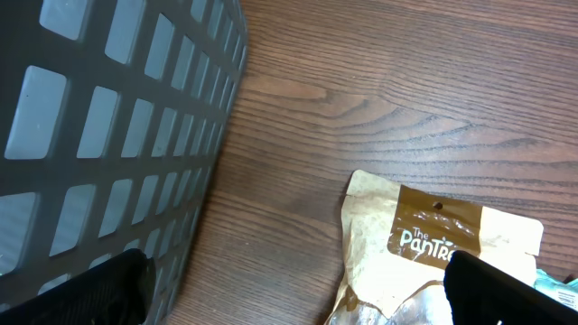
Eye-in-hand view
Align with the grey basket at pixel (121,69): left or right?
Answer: Left.
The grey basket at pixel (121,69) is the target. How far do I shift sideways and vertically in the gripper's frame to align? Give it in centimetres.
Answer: Left 6.3 cm and up 5.6 cm.
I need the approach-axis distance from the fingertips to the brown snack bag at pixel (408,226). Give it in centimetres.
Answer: 12.4 cm.
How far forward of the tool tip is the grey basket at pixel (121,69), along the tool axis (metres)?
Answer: 0.045 m.
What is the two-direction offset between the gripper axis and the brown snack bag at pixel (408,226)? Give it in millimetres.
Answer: Right 98 mm and down 81 mm.
